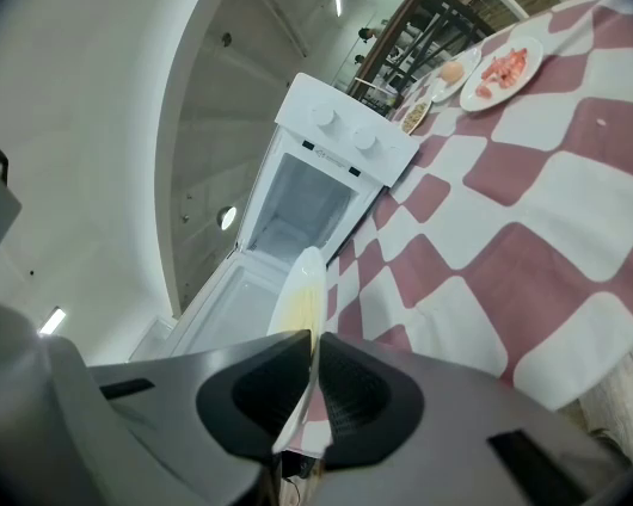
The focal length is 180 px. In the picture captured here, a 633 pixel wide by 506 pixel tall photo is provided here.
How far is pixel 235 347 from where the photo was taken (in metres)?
0.076

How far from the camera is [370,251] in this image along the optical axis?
300 mm

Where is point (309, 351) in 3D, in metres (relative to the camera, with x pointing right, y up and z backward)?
(-0.004, -0.060, -0.104)

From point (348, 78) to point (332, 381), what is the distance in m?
4.709

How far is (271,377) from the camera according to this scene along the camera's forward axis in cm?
7.2

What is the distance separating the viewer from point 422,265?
0.570 ft

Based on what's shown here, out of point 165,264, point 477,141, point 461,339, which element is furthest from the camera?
point 165,264

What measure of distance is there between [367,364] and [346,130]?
0.304 m

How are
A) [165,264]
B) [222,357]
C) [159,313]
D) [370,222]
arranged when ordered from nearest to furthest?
[222,357] → [370,222] → [165,264] → [159,313]

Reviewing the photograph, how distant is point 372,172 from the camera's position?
283mm

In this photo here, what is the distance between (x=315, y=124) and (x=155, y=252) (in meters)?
2.618

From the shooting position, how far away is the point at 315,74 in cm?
284.1

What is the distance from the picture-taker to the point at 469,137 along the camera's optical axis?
6.18 inches

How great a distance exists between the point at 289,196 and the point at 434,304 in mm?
545

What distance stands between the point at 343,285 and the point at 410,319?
0.188 m

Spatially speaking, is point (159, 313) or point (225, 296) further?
point (159, 313)

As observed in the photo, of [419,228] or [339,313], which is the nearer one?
[419,228]

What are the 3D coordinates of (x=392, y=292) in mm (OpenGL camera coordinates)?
(88, -48, -200)

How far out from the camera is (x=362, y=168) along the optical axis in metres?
0.283

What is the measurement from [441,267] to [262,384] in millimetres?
165

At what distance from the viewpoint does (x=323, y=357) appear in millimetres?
100

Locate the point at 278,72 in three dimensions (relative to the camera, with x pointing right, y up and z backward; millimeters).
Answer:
(-753, 3493, -2493)

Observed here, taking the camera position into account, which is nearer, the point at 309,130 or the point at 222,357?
the point at 222,357
